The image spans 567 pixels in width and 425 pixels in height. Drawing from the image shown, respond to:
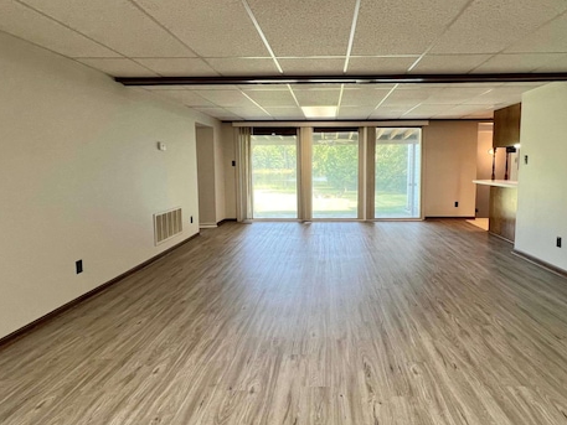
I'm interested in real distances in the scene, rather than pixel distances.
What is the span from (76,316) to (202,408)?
1.93m

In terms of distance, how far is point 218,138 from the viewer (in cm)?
757

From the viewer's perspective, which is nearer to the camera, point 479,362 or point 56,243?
point 479,362

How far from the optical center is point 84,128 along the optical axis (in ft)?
11.6

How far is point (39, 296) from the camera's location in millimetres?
3093

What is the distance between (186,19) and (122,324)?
2.56 metres

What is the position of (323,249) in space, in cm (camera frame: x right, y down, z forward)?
(70, 60, 530)

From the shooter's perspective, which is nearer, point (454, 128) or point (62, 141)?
point (62, 141)

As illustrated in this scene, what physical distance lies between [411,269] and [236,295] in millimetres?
2270

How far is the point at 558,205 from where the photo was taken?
366cm

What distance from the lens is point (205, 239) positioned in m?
6.35

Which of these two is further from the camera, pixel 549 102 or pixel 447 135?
pixel 447 135

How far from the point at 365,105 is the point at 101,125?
12.6ft

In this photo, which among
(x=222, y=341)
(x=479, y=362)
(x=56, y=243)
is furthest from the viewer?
(x=56, y=243)

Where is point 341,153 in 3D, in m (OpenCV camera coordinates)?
(1.48, -1.47, 7.72)

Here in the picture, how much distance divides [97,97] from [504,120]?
6.28 meters

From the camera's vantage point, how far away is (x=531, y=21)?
2047mm

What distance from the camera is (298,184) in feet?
25.7

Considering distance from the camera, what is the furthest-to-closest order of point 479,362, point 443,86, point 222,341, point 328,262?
point 328,262 > point 443,86 > point 222,341 > point 479,362

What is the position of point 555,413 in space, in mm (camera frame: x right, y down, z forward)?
(1516, 1116, 1671)

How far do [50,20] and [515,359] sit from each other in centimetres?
405

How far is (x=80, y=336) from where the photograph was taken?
2892 millimetres

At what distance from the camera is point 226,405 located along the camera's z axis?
1968 millimetres
